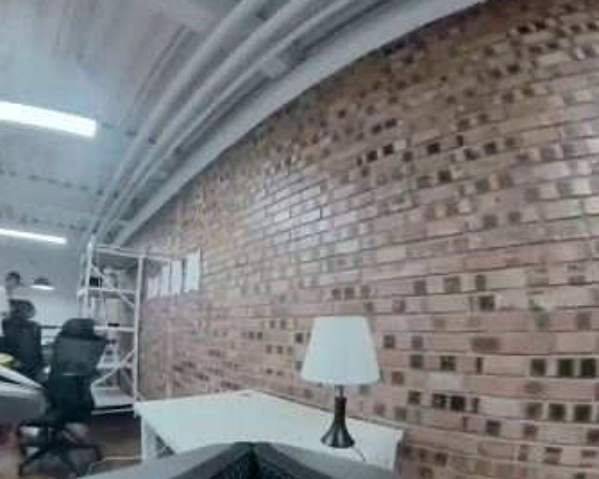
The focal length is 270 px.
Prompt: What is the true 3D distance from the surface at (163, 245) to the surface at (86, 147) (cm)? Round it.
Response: Roughly 158 cm in a straight line.

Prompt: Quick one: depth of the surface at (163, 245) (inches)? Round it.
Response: The depth is 97 in.

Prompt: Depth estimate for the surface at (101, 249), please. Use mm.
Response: 2415 mm.

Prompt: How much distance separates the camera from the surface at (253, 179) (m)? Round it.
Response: Depth: 1.67 m.

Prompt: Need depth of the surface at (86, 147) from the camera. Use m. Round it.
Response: Roughly 2.55 m.

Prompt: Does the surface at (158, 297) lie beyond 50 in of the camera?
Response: yep

